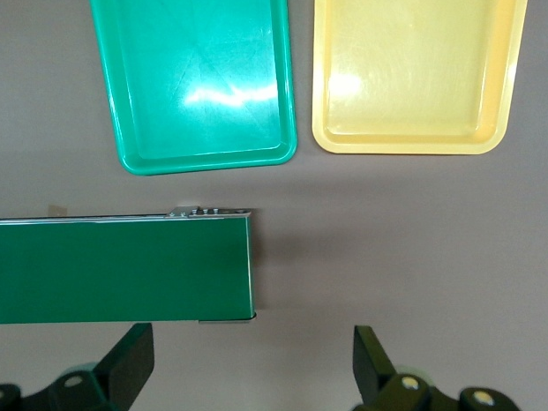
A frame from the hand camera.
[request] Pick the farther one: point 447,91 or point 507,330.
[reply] point 507,330
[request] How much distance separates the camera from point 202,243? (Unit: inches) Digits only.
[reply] 18.2
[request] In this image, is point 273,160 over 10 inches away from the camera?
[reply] Yes
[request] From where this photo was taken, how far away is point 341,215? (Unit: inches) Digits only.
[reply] 20.3
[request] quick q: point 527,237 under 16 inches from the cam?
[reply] No
